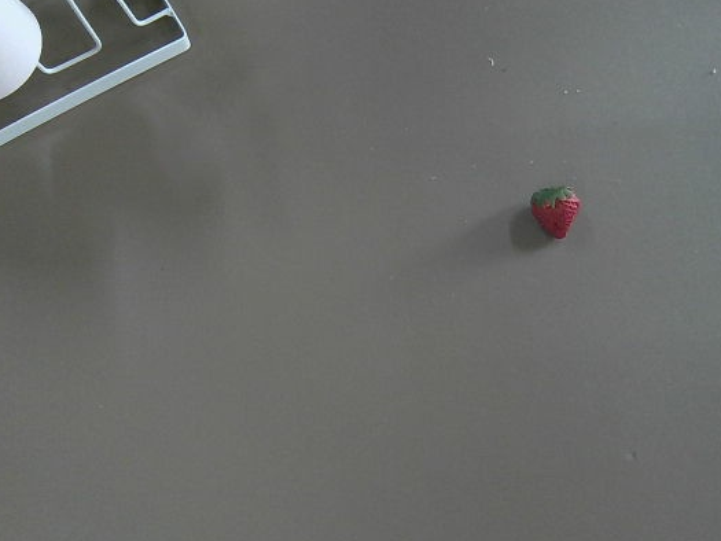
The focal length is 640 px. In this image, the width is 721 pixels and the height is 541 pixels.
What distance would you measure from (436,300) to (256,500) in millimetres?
177

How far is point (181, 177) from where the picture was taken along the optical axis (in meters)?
0.456

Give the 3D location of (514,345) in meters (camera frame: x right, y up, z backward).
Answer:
(0.106, -0.052, -0.437)

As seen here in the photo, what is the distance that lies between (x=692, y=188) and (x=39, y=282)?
469 millimetres

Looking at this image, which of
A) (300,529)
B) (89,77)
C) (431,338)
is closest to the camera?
(300,529)

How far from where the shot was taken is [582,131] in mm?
475

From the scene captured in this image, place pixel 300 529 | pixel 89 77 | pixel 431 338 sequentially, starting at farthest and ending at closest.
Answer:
pixel 89 77, pixel 431 338, pixel 300 529

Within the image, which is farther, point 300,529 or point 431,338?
point 431,338

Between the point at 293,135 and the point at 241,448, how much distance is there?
221mm

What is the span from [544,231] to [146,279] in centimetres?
28.0

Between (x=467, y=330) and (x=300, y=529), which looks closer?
(x=300, y=529)

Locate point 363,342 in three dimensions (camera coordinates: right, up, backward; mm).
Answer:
(2, -49, -434)

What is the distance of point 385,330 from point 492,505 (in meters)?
0.135

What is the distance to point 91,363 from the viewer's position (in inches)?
16.72

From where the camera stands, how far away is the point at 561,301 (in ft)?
1.460

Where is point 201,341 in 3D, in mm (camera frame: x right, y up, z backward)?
(-107, -47, -430)

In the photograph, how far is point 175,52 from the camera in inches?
18.69

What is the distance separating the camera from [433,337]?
1.431 ft

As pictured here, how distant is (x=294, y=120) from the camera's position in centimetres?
46.9

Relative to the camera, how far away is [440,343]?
0.435m

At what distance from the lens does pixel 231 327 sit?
433 mm

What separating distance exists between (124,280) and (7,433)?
120 mm
